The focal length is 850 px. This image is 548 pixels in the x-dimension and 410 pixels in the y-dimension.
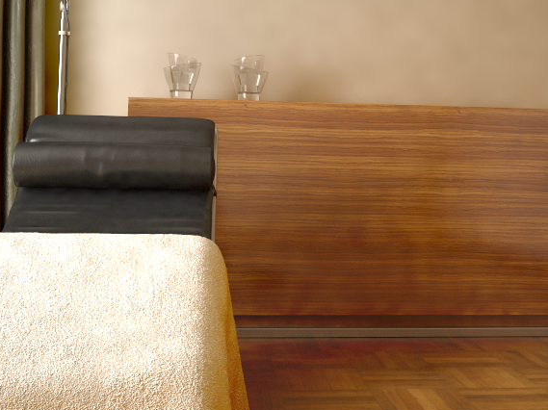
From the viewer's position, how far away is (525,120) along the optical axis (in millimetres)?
3311

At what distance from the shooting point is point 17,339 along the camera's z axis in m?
1.23

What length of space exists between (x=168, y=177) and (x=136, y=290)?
113cm

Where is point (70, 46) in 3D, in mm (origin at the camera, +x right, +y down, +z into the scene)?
(-863, -674, 3615)

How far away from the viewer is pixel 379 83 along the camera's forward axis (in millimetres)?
3707

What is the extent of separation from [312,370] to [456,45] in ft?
5.58

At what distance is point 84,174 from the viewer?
8.06 feet

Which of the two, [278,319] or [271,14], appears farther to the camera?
[271,14]

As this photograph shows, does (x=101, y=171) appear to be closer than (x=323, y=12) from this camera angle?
Yes

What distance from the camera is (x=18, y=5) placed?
3.30 meters

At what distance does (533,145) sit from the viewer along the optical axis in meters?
3.32

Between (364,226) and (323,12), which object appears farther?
(323,12)

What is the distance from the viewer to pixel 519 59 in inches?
147

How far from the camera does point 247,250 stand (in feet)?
10.7

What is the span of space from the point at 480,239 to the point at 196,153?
4.44 ft

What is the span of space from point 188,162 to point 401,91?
1530mm

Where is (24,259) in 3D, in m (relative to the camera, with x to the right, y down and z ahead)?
(-0.41, 0.09, 1.45)

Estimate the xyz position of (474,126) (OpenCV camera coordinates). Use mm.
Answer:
(788, -307, 3297)

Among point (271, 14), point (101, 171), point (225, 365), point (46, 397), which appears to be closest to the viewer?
point (46, 397)

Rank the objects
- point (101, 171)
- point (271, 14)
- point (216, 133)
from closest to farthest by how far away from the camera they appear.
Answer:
point (101, 171) < point (216, 133) < point (271, 14)

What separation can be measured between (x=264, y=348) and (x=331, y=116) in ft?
2.95

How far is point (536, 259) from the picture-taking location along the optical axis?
10.9 feet

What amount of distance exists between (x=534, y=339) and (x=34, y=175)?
1.99 meters
